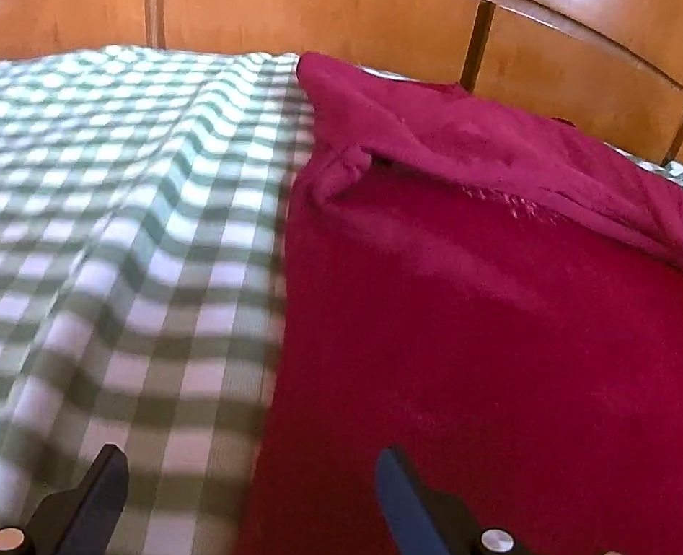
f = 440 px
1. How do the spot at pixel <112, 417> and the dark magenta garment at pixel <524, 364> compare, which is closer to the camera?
the spot at pixel <112, 417>
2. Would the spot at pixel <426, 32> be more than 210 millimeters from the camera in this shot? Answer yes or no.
yes
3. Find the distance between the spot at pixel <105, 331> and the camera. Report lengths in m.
0.15 meters
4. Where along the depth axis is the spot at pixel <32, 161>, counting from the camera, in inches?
10 inches
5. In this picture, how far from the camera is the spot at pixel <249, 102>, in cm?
34 centimeters
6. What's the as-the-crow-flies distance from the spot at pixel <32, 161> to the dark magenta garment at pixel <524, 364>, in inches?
13 inches
